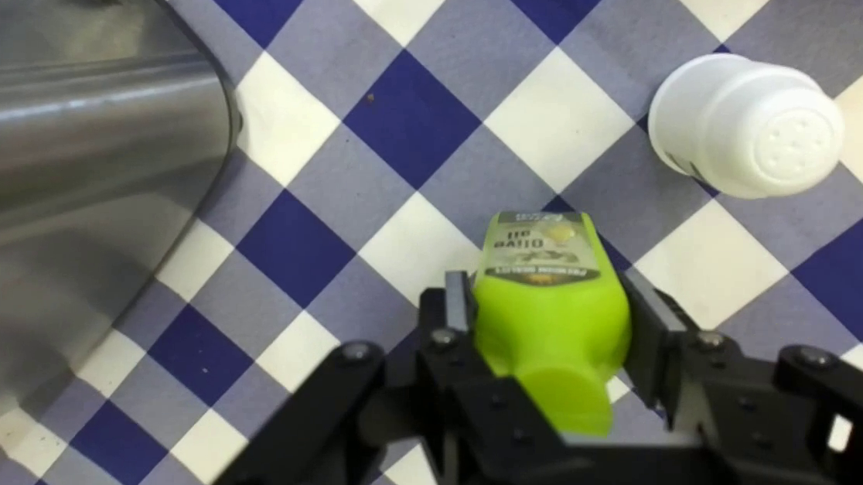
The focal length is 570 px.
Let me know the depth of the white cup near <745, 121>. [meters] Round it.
The camera is 0.15m from the white cup near <745, 121>.
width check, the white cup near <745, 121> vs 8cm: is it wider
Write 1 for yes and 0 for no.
0
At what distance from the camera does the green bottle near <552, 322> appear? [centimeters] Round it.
It's about 14cm away.
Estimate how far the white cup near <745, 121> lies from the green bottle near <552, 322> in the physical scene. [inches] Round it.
Around 3in.
